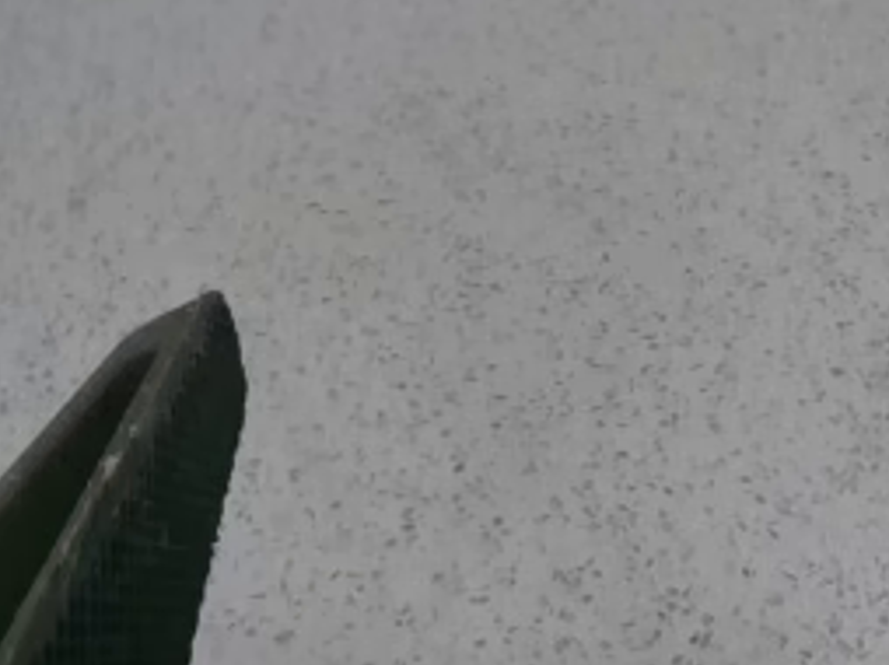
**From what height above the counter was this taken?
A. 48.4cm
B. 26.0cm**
B

